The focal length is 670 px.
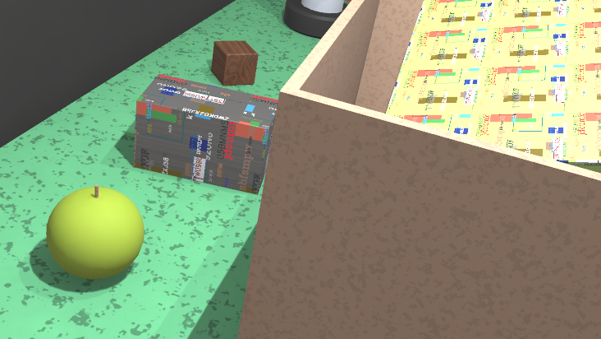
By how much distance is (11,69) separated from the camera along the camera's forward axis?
624mm

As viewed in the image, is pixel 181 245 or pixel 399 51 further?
pixel 399 51

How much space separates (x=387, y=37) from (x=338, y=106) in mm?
297

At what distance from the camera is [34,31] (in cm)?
63.9

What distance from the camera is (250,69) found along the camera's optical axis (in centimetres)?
84.7

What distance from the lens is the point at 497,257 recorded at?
343 millimetres

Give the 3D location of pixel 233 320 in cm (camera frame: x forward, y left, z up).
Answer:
(50.1, 5.0, -11.3)

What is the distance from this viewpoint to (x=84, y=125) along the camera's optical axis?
704mm

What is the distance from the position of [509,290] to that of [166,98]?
1.264ft

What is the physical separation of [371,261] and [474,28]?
8.12 inches

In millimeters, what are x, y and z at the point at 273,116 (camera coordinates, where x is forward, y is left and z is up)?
(636, 25, 50)

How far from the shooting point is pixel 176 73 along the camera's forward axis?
0.851 metres

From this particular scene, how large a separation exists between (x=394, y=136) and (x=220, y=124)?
1.029 feet

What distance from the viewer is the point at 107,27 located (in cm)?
76.6

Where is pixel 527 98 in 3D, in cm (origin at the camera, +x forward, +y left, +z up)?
(40.3, -13.5, 4.2)

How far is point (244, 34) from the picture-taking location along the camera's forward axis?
100.5cm

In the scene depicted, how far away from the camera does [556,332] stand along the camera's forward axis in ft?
1.163

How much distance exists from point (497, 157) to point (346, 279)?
110 millimetres

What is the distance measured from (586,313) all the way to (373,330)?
0.114m
